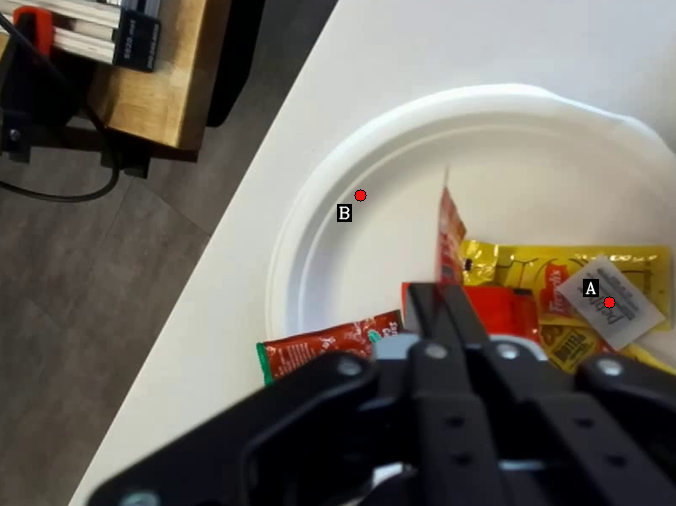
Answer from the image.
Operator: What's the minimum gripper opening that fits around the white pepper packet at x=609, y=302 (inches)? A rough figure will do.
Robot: 1
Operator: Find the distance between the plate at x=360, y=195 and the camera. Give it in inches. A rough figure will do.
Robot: 12
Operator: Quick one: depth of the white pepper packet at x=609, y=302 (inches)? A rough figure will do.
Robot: 11
